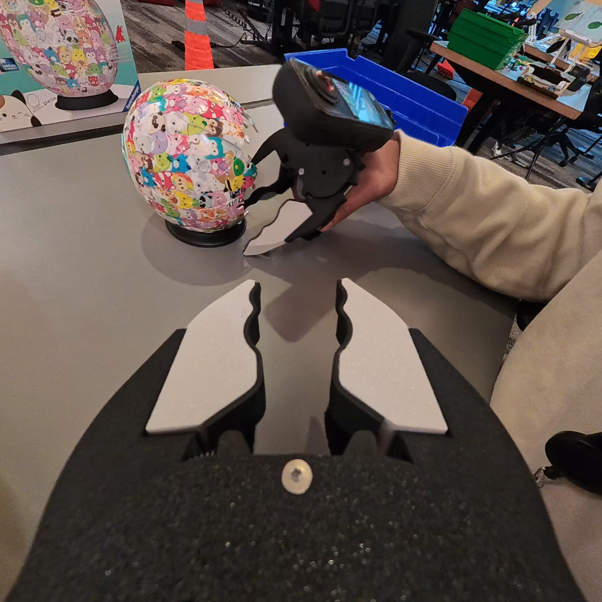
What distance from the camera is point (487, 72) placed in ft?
3.86

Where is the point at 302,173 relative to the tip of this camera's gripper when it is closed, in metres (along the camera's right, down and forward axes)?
(0.003, -0.109, 0.092)

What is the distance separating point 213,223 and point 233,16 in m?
4.74

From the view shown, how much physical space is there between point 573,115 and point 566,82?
5.47 inches

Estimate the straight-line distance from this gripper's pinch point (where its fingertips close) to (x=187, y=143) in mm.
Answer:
146

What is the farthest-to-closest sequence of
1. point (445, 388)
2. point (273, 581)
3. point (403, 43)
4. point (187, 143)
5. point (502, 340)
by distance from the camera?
point (403, 43), point (502, 340), point (187, 143), point (445, 388), point (273, 581)

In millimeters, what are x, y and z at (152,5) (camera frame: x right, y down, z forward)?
(-1709, -3406, 2908)

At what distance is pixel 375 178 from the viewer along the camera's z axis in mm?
255

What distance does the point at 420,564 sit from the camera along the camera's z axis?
3.9 centimetres

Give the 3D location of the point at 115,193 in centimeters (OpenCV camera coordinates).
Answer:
(-21.9, -12.8, 29.9)

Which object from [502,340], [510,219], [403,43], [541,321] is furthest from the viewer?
[403,43]

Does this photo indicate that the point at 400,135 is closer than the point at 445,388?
No

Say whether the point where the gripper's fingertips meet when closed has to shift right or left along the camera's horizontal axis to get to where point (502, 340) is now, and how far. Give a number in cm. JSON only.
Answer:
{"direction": "right", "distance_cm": 24.5}

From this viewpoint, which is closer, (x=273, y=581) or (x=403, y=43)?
(x=273, y=581)

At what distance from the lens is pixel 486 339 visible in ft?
0.99

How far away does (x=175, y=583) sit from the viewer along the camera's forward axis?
37 mm

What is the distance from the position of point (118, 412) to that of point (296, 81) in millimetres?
178

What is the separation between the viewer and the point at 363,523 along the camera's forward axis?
0.141 ft

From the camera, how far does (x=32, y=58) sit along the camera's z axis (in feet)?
0.97

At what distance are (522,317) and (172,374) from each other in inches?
16.41

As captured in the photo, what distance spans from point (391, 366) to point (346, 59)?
68.1cm

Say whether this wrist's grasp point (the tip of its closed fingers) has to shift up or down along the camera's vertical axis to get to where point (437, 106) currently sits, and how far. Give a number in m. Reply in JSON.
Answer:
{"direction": "up", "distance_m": 0.363}

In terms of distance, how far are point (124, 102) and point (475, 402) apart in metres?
0.56

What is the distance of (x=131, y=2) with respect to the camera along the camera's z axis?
9.145 ft

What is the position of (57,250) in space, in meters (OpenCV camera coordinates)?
(-0.234, -0.049, 0.242)

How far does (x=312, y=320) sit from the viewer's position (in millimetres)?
262

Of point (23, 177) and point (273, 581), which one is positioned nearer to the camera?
point (273, 581)
